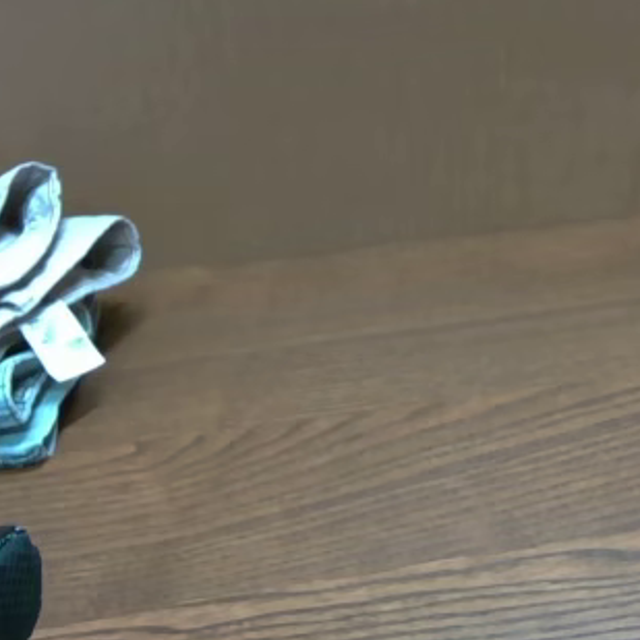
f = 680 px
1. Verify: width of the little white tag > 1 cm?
yes
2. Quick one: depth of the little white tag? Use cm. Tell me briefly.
Depth: 40.4 cm.
